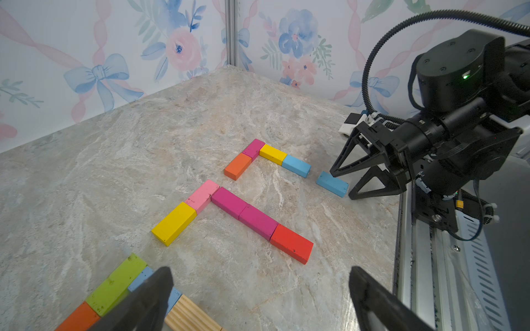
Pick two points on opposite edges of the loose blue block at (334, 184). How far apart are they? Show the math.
Physical size ≈ 5.8 cm
Endpoints: (319, 176), (346, 191)
Size in the image = √((346 − 319)² + (191 − 176)²) = 31 px
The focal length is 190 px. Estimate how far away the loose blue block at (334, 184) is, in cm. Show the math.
Depth = focal length × physical size ÷ size in the image = 190 × 5.8 ÷ 31 = 35.5 cm
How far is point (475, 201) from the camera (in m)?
0.39
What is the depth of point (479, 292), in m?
0.27
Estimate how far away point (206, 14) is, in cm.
65.1
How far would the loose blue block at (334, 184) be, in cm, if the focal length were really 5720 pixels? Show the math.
Depth = focal length × physical size ÷ size in the image = 5720 × 5.8 ÷ 31 = 1070.2 cm
